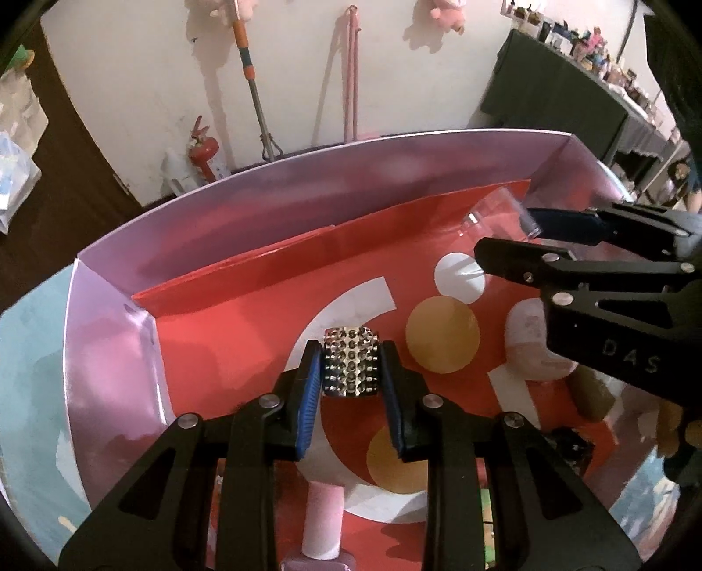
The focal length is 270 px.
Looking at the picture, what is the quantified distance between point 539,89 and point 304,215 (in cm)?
128.8

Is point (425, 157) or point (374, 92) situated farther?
point (374, 92)

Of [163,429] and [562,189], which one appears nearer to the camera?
[163,429]

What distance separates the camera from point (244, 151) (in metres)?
1.019

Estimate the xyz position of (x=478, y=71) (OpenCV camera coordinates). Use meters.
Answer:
(0.623, -0.997, 0.896)

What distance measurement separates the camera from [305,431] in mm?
73

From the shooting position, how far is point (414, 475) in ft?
0.303

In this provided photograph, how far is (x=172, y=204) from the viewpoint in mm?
89

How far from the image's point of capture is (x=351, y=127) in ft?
3.396

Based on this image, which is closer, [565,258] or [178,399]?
[565,258]

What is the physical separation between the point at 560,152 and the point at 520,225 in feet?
0.314

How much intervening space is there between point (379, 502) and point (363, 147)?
0.163m

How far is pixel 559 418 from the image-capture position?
110mm

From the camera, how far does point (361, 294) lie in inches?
5.63

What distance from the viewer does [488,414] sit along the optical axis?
117mm

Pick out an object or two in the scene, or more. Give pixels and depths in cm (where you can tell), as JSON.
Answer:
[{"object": "studded silver cap", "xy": [351, 367], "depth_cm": 10.4}, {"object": "pink nail polish bottle", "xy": [323, 528]}, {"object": "clear plastic cup", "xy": [496, 210]}, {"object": "pale pink rounded container", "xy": [528, 337], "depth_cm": 11.1}, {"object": "red printed sheet", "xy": [245, 334], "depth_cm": 13.3}, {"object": "pale pink box", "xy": [109, 307]}]

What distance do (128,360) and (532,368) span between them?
0.675 feet

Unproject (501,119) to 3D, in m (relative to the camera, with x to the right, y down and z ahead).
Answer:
(0.771, -0.809, 1.024)
